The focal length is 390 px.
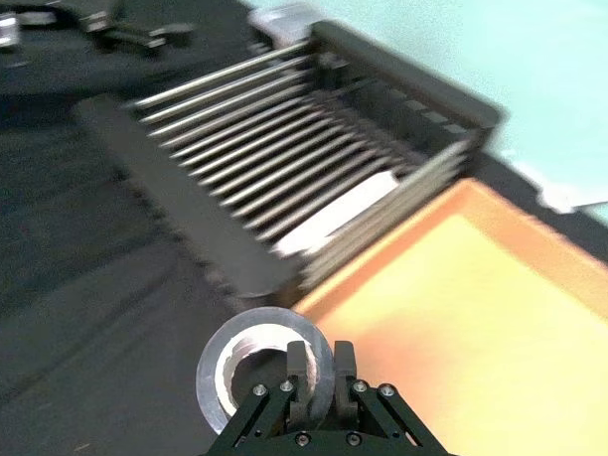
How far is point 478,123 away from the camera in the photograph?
309mm

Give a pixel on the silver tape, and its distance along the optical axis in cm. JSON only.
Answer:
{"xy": [253, 373], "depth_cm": 25.5}

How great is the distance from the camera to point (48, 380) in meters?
0.24

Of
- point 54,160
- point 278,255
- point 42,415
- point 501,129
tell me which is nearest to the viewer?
point 278,255

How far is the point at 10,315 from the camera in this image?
270 millimetres

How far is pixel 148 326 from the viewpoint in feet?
0.89

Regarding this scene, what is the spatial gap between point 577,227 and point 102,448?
414 mm

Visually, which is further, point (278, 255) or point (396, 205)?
point (396, 205)

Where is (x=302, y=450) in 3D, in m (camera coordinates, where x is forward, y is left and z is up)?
(0.114, 0.000, -0.066)

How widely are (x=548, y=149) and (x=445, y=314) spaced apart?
0.692 ft

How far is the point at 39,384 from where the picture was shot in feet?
0.79

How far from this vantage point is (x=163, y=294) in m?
0.29

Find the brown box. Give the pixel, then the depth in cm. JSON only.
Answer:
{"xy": [483, 289], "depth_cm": 30.7}

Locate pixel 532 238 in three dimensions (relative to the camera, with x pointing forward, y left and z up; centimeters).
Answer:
(31.1, -18.3, -0.9)

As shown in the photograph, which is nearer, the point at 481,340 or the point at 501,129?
the point at 481,340

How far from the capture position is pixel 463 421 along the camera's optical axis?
0.792 ft

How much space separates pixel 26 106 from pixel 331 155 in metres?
0.34

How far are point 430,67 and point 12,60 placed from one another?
50.7cm

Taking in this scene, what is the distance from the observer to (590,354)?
27.6 centimetres
